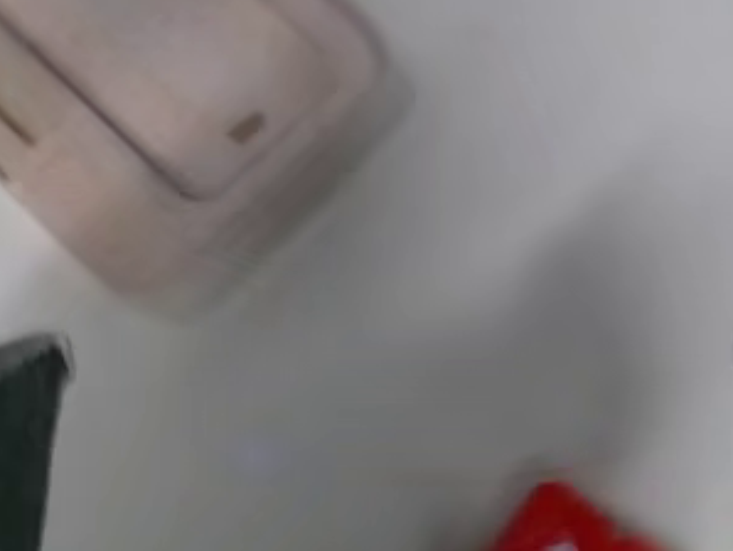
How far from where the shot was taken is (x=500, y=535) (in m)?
0.155

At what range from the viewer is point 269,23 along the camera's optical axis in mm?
179

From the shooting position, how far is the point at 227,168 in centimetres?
17.1

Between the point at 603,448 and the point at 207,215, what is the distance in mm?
78

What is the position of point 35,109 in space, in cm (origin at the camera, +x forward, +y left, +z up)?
(17.0, 5.9, 3.0)

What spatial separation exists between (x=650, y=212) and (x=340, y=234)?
0.056m

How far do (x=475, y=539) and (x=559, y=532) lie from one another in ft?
0.043

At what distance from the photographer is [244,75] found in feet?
0.577

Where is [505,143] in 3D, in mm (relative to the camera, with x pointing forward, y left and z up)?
(180, -25, 24)

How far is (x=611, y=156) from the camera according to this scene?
0.180 m

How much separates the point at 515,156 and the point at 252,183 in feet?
0.159

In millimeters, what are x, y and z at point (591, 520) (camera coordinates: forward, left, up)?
(150, -34, -38)

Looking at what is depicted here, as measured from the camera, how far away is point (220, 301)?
0.168 metres

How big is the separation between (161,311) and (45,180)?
0.031m

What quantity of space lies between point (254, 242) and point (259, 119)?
2.3cm

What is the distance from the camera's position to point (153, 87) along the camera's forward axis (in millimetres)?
173

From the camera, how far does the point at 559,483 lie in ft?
0.511

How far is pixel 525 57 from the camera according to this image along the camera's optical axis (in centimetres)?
18.4
